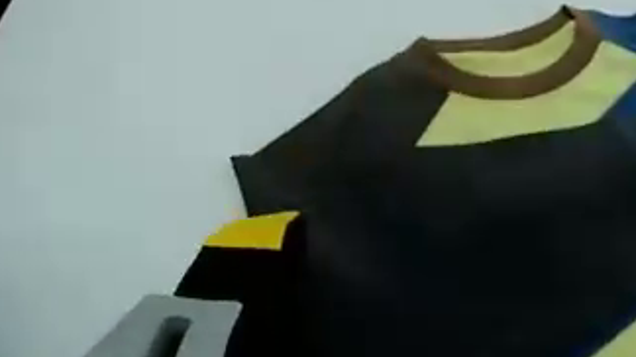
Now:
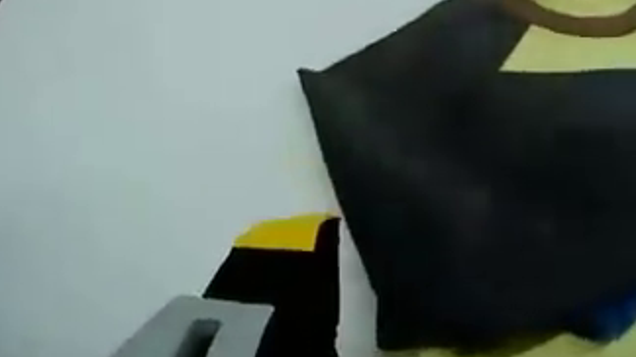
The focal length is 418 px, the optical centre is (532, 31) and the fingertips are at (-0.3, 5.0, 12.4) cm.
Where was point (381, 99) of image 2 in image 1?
[306, 182]
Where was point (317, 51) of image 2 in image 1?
[248, 130]
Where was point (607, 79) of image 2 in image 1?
[529, 144]
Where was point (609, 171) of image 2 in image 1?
[527, 243]
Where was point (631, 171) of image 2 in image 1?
[550, 241]
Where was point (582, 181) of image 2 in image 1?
[498, 256]
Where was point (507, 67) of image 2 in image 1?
[424, 142]
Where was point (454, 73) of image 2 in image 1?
[372, 152]
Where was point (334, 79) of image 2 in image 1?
[264, 163]
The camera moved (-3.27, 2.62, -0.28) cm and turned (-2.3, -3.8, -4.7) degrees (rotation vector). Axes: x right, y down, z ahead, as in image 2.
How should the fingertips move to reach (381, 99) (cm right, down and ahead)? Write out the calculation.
In image 1: (306, 182)
Lens distortion: too large to triangulate
Depth ≈ 18.6 cm
Right of the camera ≈ -7.1 cm
Down from the camera ≈ 3.2 cm
From the fingertips = (right, down, depth) - fingertips = (-7.1, 3.2, 18.6) - (-0.3, 5.0, 12.4) = (-6.8, -1.8, 6.2) cm
Between the fingers? no
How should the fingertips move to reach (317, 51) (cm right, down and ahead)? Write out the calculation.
In image 1: (248, 130)
Lens distortion: too large to triangulate
Depth ≈ 20.5 cm
Right of the camera ≈ -11.7 cm
Down from the camera ≈ 1.1 cm
From the fingertips = (right, down, depth) - fingertips = (-11.7, 1.1, 20.5) - (-0.3, 5.0, 12.4) = (-11.4, -3.9, 8.1) cm
Between the fingers? no
